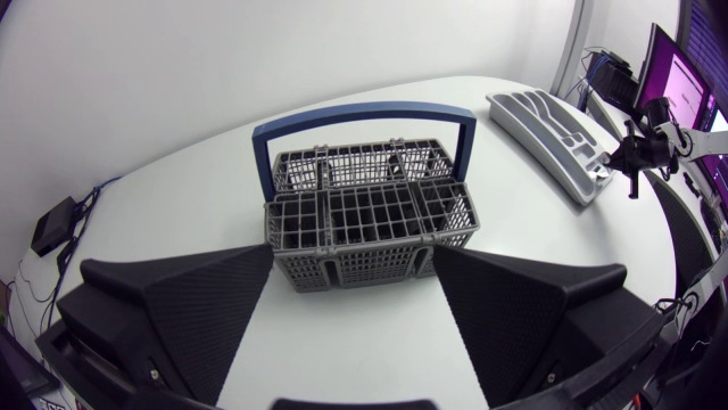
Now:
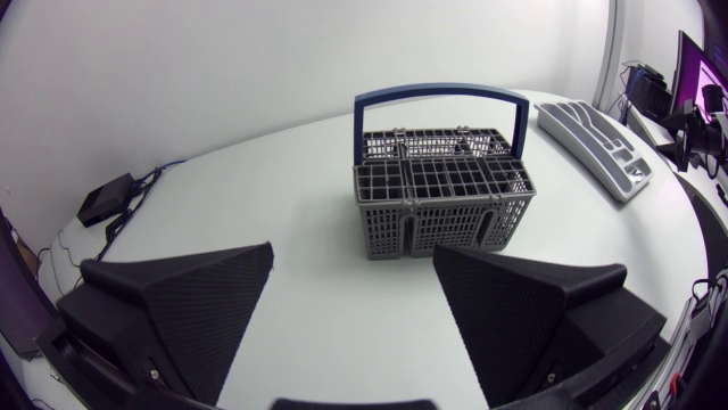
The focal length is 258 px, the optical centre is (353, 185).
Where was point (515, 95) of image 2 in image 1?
[458, 112]
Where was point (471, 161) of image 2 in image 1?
[402, 188]
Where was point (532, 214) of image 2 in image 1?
[480, 228]
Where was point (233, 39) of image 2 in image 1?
[153, 45]
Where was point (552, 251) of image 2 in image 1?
hidden
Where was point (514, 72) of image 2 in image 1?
[465, 57]
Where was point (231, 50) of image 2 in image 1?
[152, 57]
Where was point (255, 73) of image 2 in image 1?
[178, 79]
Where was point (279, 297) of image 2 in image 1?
hidden
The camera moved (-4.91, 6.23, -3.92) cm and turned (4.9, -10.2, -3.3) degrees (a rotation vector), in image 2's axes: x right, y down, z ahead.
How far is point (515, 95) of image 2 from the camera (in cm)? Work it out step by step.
Match in image 1: (458, 112)
Lens distortion: too large to triangulate
Depth: about 24.3 cm
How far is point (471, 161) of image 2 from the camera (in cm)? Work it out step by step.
Match in image 1: (402, 188)
Lens distortion: too large to triangulate
Depth: about 30.3 cm
